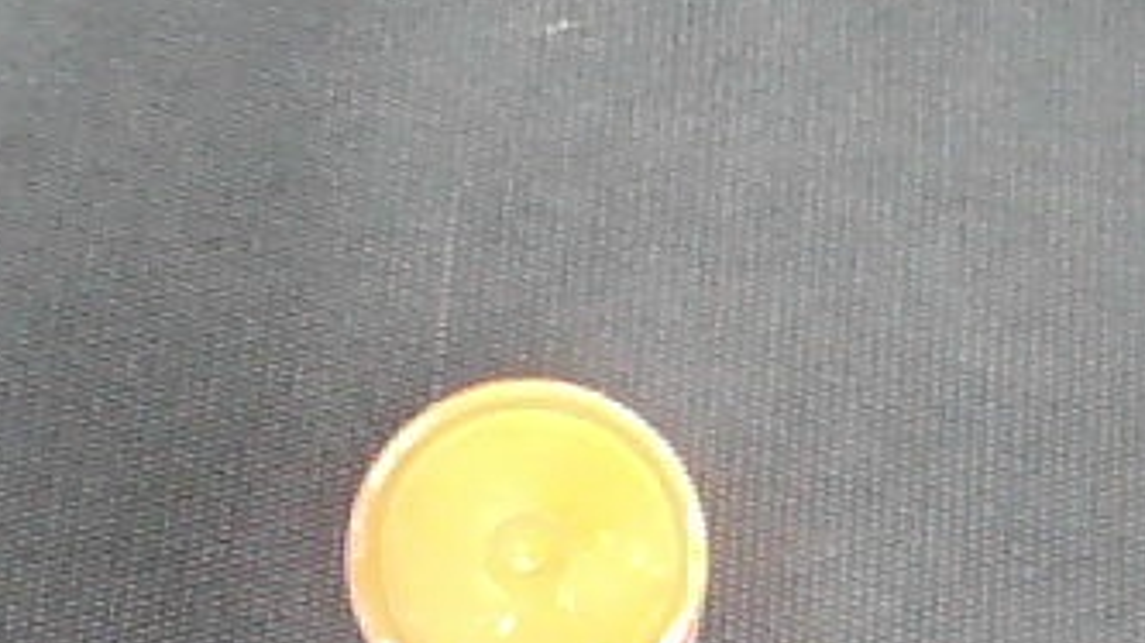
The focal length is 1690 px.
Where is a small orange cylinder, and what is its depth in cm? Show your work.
Position in the image: (531, 538)
Endpoints: (349, 575), (706, 575)
Size in the image = 706 − 349 = 357 px
Physical size ≈ 4.6 cm
Depth = focal length × physical size ÷ size in the image = 1690 × 4.6 ÷ 357 = 21.8 cm
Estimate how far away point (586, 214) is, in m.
0.305
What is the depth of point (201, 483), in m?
0.298
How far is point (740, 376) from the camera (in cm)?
29.8
